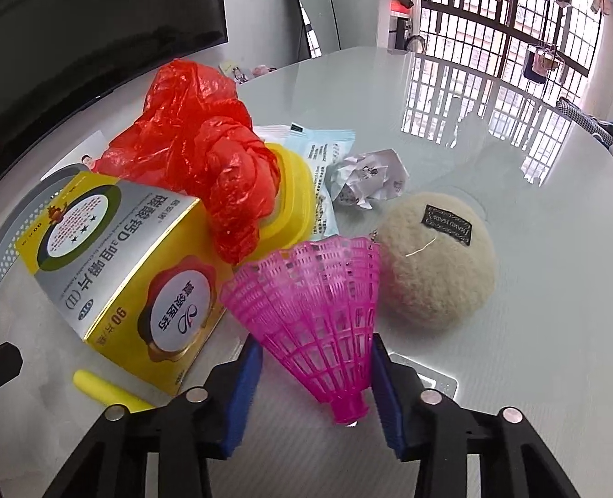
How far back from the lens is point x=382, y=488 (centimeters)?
8.2
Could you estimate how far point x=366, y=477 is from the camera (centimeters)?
8.6
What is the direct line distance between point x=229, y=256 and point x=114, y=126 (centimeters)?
117.2
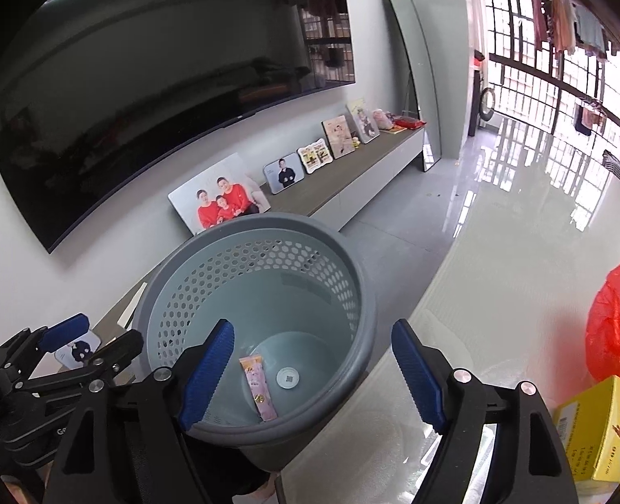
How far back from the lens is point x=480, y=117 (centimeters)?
223.3
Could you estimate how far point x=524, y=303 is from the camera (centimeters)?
15.5
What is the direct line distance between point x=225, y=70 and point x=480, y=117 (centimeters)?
307.7
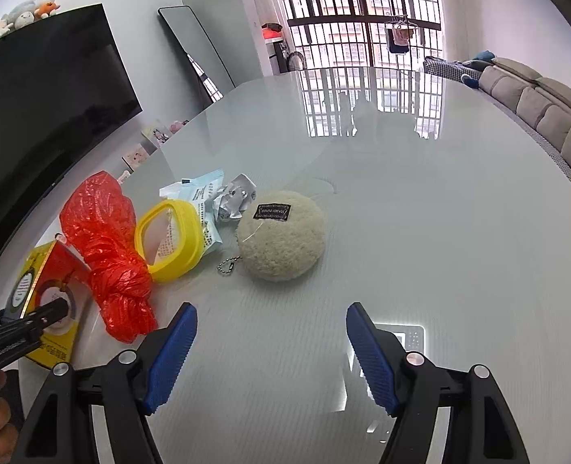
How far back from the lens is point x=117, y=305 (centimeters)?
14.3
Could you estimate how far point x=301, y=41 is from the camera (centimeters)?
293.1
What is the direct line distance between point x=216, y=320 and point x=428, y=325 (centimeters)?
15.1
